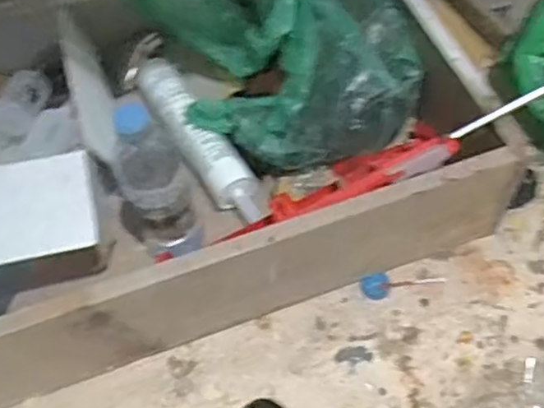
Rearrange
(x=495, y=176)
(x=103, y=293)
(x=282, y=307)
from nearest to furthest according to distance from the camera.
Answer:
(x=103, y=293) → (x=495, y=176) → (x=282, y=307)

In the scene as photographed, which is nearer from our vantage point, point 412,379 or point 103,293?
point 103,293

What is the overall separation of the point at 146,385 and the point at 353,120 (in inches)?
13.82

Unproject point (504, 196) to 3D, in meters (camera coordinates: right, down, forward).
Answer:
(0.234, -0.008, 0.646)

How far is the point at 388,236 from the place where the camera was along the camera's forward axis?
636 mm

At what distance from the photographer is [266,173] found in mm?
734

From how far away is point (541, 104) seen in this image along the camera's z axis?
702 millimetres

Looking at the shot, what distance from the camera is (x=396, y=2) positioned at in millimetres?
707

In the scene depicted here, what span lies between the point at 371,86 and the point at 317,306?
0.242 metres

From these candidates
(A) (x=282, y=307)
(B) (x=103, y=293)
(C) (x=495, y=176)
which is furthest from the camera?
(A) (x=282, y=307)

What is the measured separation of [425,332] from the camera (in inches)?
26.32

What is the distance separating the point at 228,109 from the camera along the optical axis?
2.397 ft

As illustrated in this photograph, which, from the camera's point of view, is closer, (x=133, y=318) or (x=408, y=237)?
(x=133, y=318)

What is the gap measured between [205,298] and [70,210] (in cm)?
15.0

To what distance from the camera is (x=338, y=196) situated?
1.974ft

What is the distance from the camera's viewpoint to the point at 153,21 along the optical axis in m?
0.840

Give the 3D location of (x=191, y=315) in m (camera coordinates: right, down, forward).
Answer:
(-0.078, 0.109, 0.627)

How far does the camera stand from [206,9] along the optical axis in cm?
82.6

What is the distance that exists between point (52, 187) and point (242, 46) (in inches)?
12.10

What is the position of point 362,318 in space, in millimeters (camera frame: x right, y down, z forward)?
(97, 122, 682)

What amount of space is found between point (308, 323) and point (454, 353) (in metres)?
0.153

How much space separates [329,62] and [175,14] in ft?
0.785
